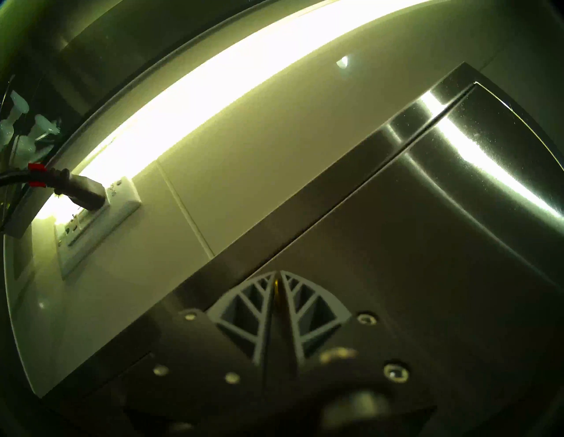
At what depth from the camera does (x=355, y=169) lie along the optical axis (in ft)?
0.49

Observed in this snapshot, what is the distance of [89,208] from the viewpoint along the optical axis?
0.18m

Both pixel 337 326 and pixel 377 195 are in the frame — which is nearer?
pixel 337 326

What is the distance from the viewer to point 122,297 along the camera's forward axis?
0.15 m

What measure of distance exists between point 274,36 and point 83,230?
27.7 cm

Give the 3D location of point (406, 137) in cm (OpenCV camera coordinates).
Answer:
(9.6, -5.9, 14.9)

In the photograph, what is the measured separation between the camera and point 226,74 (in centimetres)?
21.0

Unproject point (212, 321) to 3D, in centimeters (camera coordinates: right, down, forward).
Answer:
(-2.4, 3.9, 7.6)

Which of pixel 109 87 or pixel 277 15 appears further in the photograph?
pixel 277 15

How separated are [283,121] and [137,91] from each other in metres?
0.13

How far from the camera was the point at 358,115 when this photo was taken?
0.17 m

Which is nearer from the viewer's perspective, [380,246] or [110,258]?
[380,246]

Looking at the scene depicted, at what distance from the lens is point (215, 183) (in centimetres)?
17.4

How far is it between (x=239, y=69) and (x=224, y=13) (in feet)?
0.19

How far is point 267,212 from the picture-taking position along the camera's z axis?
0.15 metres

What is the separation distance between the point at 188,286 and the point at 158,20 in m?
0.22

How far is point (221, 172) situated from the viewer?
0.18 m
